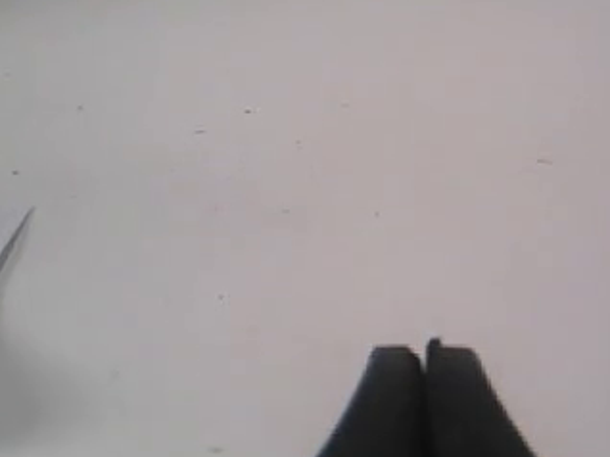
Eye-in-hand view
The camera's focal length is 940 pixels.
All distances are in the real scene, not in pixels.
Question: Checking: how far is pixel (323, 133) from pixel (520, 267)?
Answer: about 9.8 cm

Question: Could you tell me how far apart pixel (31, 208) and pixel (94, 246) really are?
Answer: about 3.5 cm

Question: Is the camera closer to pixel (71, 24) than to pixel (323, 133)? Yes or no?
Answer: no

